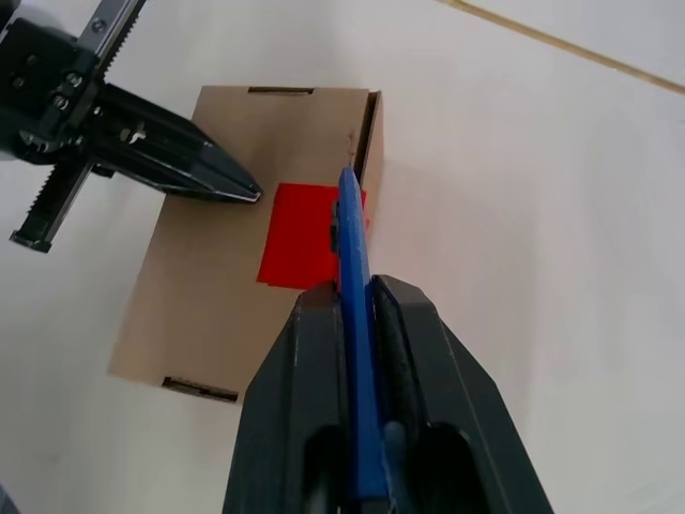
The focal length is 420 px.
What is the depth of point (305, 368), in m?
0.06
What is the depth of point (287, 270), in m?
0.17
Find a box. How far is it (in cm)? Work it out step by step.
Position in the image: (203, 321)
Edges: (204, 395), (309, 89)
Span in pixels = √((309 − 204)² + (395 − 89)²) = 324 px
Real span ≈ 13.7 cm
Depth = focal length × real span / span in pixels = 420 × 13.7 / 324 = 17.8 cm
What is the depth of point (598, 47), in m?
0.25
